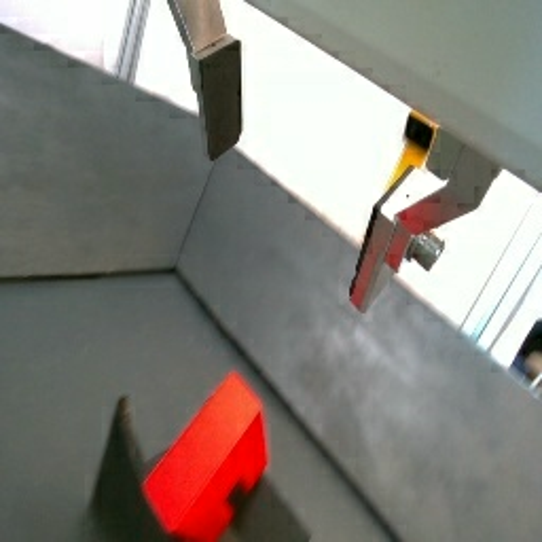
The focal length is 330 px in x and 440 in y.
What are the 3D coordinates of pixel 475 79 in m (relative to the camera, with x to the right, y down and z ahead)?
(0.041, -0.028, 0.063)

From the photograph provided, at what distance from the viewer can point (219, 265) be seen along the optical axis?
0.495 m

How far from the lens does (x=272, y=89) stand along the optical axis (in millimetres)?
701

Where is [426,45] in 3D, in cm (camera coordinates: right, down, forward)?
(3.3, -3.5, 6.7)

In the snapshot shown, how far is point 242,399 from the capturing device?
0.602 ft

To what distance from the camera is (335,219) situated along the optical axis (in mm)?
603

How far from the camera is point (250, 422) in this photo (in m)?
0.178

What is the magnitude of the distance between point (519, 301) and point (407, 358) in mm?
175

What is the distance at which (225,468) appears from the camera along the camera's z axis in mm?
178

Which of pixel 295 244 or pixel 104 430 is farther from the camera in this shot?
pixel 295 244

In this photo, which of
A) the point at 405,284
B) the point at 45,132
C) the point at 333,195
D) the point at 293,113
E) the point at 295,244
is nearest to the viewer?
the point at 45,132

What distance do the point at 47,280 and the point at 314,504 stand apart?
1.106 feet

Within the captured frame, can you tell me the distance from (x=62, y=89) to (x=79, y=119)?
2.9cm

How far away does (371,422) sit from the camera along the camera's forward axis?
0.380 m

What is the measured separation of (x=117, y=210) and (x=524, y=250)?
1.774 ft

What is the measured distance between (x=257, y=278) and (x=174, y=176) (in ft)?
0.591

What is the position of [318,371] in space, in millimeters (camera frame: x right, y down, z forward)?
(67, 91, 412)

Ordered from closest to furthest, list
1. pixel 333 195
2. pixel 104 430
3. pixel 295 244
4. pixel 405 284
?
pixel 104 430 → pixel 405 284 → pixel 295 244 → pixel 333 195

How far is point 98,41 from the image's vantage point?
0.890 metres

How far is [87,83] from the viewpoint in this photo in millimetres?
417

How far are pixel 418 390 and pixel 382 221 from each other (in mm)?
335

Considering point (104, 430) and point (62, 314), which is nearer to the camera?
point (104, 430)

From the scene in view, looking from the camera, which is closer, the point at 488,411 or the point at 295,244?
the point at 488,411
